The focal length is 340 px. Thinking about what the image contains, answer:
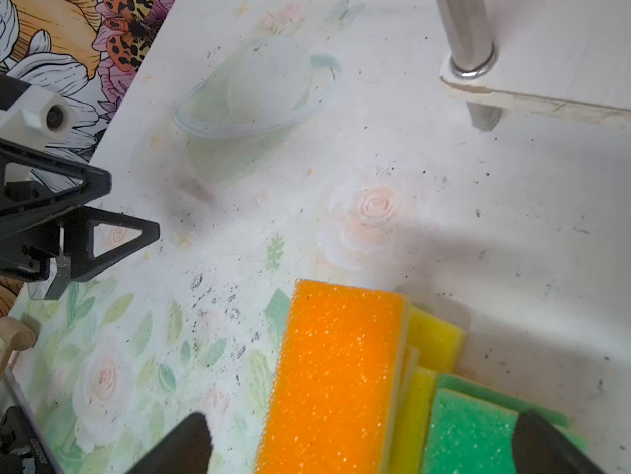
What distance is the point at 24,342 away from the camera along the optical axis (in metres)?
0.537

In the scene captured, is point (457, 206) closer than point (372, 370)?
No

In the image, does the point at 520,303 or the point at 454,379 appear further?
the point at 520,303

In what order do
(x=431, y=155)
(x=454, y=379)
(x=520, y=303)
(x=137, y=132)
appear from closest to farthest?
(x=454, y=379) → (x=520, y=303) → (x=431, y=155) → (x=137, y=132)

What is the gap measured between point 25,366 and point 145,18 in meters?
0.560

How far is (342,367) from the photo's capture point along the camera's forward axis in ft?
0.600

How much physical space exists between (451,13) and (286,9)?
342mm

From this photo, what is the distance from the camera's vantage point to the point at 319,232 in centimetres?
32.4

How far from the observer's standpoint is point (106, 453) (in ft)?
1.302

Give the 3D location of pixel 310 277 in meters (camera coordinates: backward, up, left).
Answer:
(-0.316, -0.034, 0.002)

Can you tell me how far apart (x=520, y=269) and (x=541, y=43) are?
0.135m

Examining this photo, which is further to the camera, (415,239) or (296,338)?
(415,239)

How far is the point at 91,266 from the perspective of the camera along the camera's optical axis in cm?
33.0

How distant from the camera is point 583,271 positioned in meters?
0.200

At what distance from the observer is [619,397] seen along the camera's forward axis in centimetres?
17.5

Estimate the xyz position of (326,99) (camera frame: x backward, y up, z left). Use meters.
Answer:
(-0.367, 0.137, -0.014)

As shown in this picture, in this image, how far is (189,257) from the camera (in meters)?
0.413

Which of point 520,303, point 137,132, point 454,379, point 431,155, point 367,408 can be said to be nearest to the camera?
point 367,408

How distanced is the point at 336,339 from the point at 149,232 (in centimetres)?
23.0

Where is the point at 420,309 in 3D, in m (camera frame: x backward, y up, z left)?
(-0.253, -0.052, -0.082)

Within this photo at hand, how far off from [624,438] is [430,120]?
247 mm

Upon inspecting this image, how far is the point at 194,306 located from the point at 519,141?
34.6 centimetres

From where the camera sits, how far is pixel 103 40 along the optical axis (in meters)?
0.634
